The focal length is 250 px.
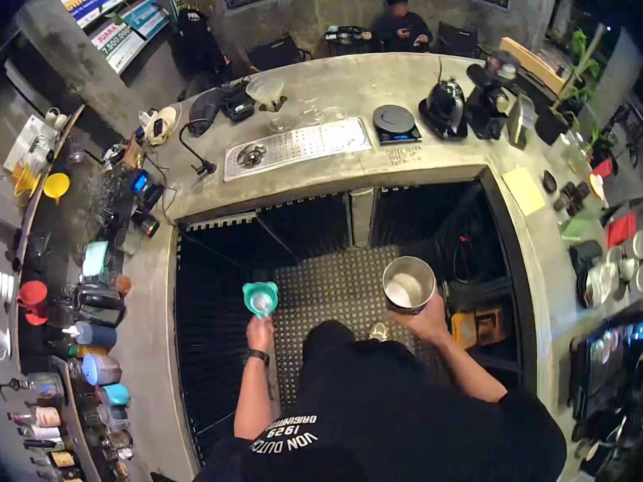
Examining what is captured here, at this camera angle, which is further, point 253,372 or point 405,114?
point 405,114

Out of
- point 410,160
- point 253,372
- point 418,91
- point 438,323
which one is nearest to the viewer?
point 438,323

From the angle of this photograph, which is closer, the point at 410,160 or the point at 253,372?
the point at 253,372

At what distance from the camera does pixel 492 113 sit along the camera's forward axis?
62.7 cm

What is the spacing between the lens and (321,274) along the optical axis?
1.545 meters

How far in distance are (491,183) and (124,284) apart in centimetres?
139.7

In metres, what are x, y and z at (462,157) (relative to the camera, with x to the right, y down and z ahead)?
(0.477, -0.283, 0.701)

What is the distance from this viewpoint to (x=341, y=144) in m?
0.781

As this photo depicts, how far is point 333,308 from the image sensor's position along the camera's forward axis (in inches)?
56.73

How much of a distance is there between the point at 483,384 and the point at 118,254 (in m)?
1.297

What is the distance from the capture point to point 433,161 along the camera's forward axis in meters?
0.716

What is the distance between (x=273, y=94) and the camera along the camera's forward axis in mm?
694

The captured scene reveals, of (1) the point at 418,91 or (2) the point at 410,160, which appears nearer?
(2) the point at 410,160

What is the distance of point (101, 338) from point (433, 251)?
1796 millimetres

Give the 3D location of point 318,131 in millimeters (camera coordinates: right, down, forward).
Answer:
(-8, -383, 804)

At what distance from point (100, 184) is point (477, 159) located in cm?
163.8

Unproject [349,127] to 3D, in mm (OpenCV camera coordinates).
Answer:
(99, -396, 798)

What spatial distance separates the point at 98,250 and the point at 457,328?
1723 mm

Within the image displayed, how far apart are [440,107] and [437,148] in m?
0.153

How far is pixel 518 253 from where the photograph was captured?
602mm

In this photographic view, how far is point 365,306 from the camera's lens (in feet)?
4.694

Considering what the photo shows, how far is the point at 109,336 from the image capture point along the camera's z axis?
2.139 ft

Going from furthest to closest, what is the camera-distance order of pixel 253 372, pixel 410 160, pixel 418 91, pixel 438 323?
pixel 418 91
pixel 410 160
pixel 253 372
pixel 438 323
